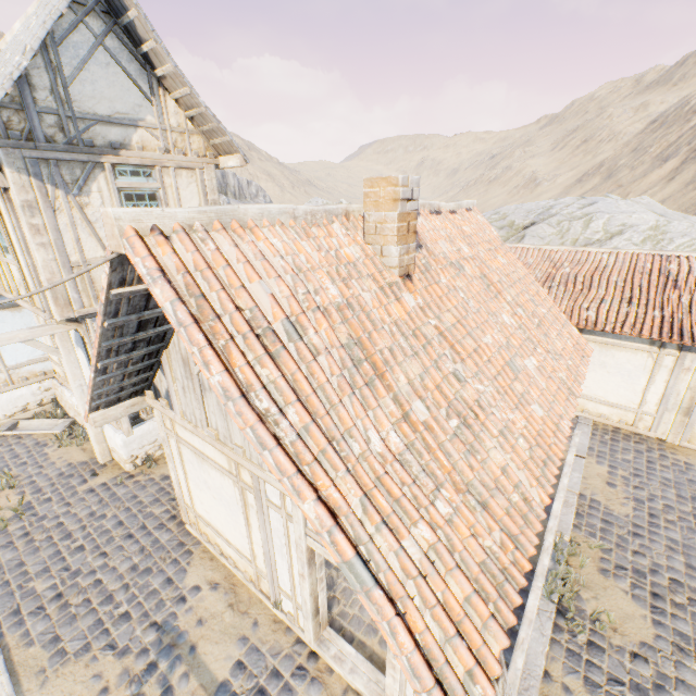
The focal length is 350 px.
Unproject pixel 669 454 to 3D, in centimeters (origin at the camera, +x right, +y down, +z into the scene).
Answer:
(825, 272, 894)

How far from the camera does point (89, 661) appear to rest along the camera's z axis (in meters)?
5.05

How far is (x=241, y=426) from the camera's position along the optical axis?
95.1 inches

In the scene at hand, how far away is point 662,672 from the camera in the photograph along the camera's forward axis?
15.9 ft

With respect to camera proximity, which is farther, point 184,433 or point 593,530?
point 593,530

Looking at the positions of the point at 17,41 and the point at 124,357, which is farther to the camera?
the point at 17,41

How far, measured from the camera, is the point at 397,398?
337 centimetres

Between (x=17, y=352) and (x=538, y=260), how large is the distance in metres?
16.7

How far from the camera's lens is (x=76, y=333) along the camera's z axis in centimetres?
825

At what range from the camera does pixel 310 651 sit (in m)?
5.12

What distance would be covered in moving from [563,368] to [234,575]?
6.95 meters

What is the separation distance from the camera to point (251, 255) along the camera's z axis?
3258 millimetres

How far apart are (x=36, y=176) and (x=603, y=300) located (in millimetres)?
12987

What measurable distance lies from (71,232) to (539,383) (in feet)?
29.2

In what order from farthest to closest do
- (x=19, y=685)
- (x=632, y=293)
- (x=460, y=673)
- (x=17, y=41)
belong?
(x=632, y=293), (x=17, y=41), (x=19, y=685), (x=460, y=673)

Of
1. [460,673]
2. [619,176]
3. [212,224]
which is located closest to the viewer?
[460,673]

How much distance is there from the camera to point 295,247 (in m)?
3.69

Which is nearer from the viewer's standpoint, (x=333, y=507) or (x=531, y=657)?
(x=333, y=507)

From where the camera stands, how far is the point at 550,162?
76875 millimetres

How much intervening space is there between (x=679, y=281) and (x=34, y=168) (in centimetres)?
1484

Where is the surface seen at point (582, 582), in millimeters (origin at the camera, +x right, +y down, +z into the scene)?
(3983, 3983, 5914)

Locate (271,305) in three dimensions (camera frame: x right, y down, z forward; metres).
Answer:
(-0.67, -0.38, 3.05)

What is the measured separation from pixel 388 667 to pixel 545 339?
5.54 m
